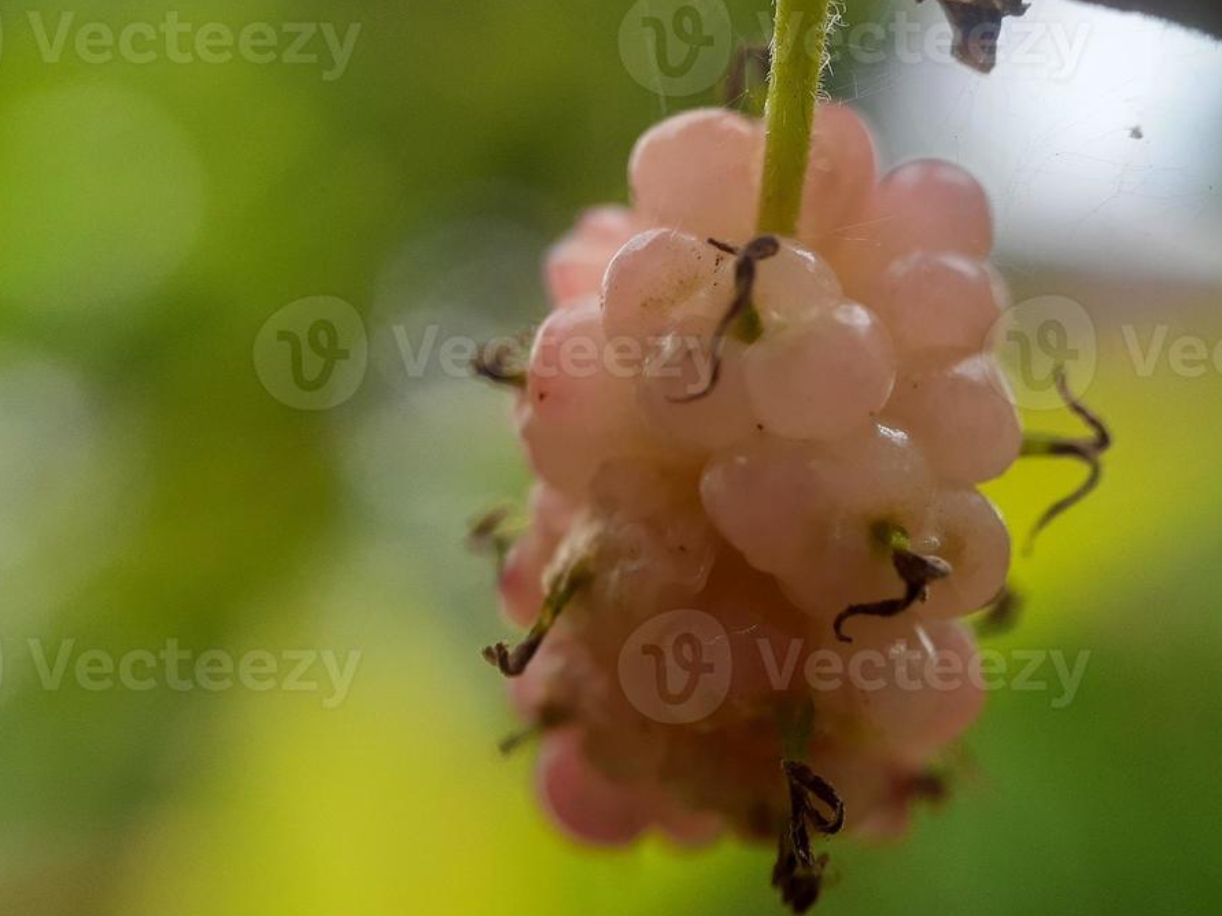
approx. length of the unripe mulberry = 0.019m
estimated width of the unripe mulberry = 0.013m
